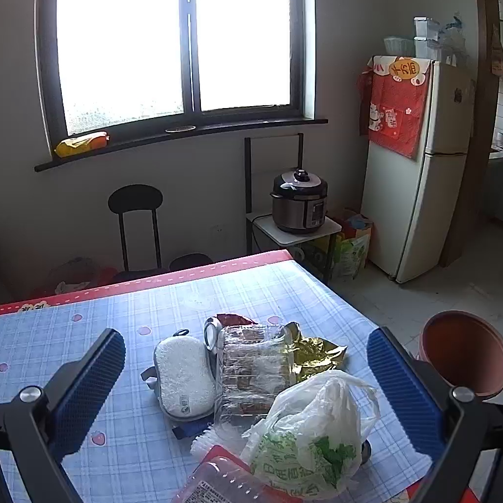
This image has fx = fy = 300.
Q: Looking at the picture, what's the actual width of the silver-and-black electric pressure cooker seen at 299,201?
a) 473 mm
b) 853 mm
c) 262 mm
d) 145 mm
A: c
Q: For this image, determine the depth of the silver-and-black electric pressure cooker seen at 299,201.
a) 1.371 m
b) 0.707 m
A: a
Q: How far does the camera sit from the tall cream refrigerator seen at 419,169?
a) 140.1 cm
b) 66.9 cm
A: a
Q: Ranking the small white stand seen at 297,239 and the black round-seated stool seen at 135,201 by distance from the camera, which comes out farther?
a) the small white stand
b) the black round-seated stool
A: a
